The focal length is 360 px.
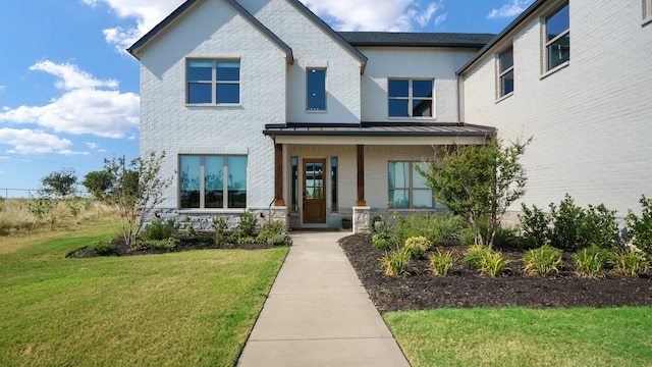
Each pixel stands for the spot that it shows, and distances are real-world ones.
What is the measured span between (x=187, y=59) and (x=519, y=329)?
41.6ft

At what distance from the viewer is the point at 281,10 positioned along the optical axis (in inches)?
544

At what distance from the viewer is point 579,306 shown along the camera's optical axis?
4695 millimetres

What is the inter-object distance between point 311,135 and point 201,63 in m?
4.87

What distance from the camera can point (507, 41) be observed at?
11.7 metres

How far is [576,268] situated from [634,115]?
349 centimetres

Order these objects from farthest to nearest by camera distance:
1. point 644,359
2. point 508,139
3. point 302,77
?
point 302,77, point 508,139, point 644,359

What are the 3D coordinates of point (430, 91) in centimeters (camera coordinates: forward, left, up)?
(1510, -441, 390)

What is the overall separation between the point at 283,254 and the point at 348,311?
13.0 ft

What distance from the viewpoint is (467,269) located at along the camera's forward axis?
6527mm

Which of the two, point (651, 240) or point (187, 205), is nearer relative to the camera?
point (651, 240)

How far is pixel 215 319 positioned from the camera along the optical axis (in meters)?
4.19

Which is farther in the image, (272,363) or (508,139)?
(508,139)

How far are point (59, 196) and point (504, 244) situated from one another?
23.2 meters

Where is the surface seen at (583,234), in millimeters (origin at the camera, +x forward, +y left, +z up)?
(7707, -5547, -1109)

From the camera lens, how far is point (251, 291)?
17.6 feet

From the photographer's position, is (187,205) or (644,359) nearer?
(644,359)

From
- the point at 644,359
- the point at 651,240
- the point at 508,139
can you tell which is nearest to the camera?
the point at 644,359

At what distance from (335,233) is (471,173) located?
5.36 meters

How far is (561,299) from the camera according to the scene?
193 inches

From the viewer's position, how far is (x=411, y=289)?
541 cm

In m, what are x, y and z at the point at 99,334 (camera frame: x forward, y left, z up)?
(3.84, 2.43, -1.62)

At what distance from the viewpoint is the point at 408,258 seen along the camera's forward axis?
21.0 ft
